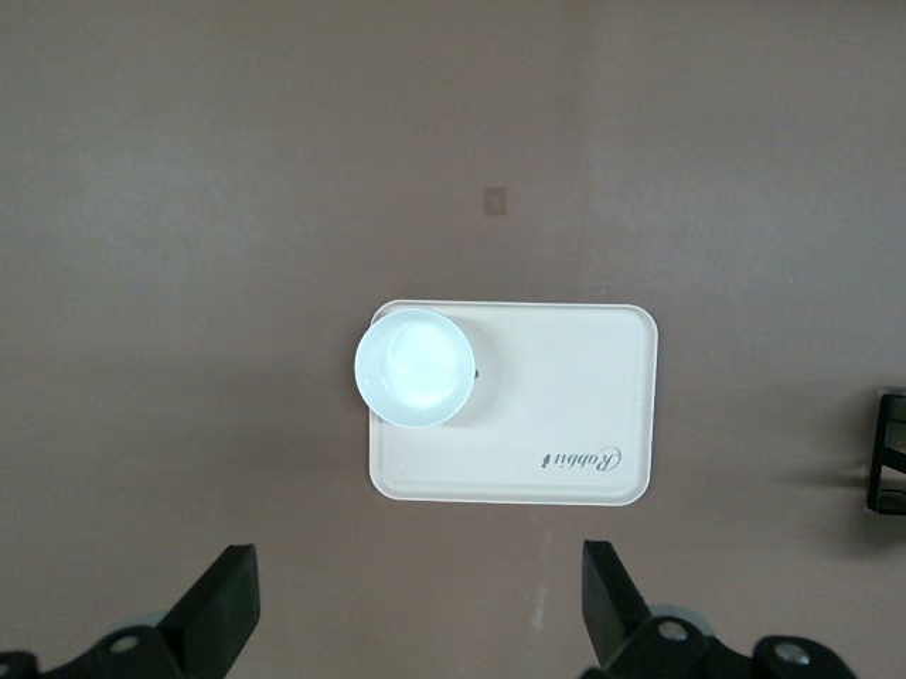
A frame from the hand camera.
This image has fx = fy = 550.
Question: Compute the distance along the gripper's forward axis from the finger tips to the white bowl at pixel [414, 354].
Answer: Roughly 16.5 inches ahead of the tips.

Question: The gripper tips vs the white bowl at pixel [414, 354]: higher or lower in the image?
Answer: In the image, the gripper tips appear lower than the white bowl at pixel [414, 354].

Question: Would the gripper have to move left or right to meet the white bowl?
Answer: The white bowl? left.

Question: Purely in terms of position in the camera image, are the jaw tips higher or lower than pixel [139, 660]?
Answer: The jaw tips are higher in the camera image.

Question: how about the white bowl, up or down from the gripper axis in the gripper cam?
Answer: Up, in its own frame.

